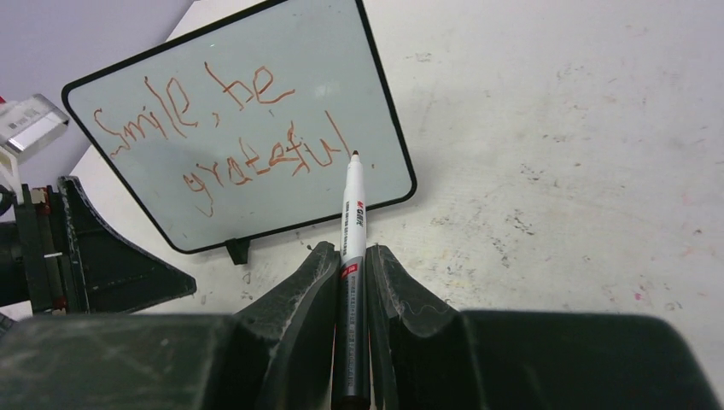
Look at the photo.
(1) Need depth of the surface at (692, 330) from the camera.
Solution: 10.6 in
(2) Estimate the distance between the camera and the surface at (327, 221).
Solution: 16.7 in
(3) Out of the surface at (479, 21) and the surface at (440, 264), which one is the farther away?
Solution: the surface at (479, 21)
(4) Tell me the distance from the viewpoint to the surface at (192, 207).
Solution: 16.0 in
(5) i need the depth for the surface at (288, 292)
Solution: 3.5 in
